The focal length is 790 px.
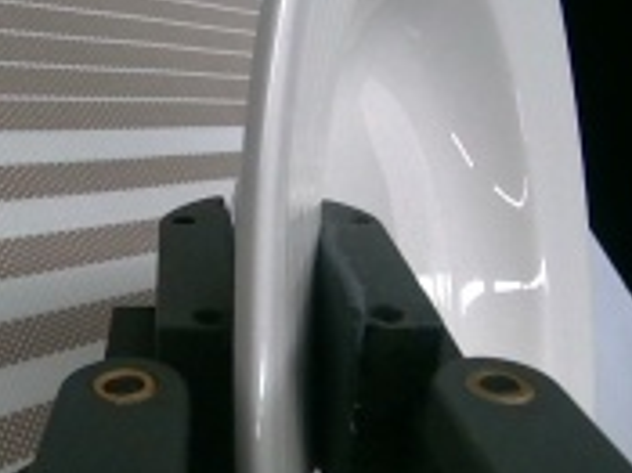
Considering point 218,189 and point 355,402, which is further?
point 218,189

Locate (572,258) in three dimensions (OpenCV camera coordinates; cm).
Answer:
(6.5, 0.6, 21.6)

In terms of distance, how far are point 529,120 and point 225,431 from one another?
15.5 cm

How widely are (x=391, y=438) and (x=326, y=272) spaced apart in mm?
21

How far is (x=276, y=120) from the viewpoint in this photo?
0.266 ft

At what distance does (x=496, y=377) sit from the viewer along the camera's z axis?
0.079 m

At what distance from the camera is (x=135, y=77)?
280mm

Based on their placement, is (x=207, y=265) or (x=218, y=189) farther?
(x=218, y=189)

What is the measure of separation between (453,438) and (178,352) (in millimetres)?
28

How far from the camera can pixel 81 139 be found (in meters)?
0.242

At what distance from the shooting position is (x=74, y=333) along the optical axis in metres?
0.203

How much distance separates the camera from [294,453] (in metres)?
0.082

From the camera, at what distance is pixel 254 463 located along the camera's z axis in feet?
0.248

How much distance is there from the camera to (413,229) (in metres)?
0.204

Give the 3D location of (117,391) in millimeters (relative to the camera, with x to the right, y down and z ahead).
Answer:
(-19, 15, 74)

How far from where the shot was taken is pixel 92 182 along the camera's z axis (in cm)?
23.6

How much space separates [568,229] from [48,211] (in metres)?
0.141

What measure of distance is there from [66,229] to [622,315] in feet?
1.410

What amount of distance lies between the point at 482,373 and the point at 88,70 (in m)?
0.217

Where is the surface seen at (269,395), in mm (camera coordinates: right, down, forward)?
(-5, 16, 77)

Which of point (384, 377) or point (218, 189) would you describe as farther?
point (218, 189)
